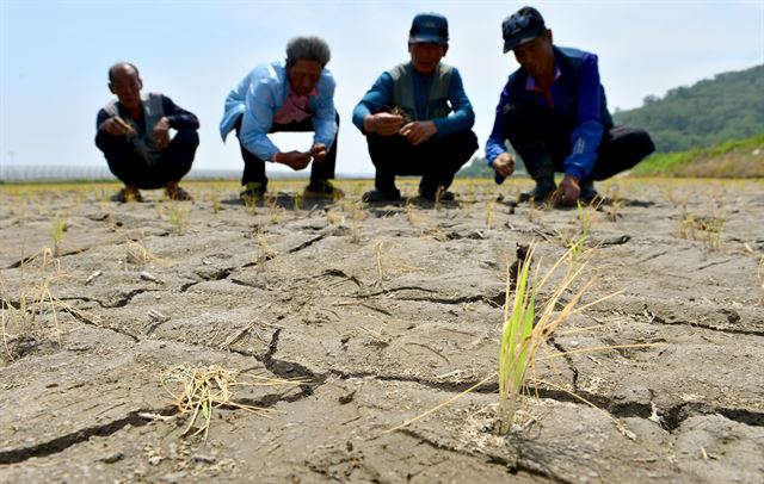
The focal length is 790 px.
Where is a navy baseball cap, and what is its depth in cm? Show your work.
Pixel: (522, 28)
Edge pixels: (504, 42), (540, 13)
Size in pixels = √((540 − 504)² + (42 − 13)²) = 46 px
Actual size ≈ 21.7 cm
Distance from the camera = focal length × actual size ÷ size in pixels = 790 × 21.7 ÷ 46 = 372.7 cm
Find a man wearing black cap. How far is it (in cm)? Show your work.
Pixel: (558, 117)
Edge pixels: (512, 14), (593, 198)
Size in pixels = √((593 − 512)² + (198 − 14)²) = 201 px
Actual size ≈ 102.6 cm
Distance from the camera = focal length × actual size ÷ size in pixels = 790 × 102.6 ÷ 201 = 403.3 cm
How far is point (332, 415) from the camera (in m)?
1.894
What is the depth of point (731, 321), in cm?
224.1
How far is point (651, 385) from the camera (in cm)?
197.2
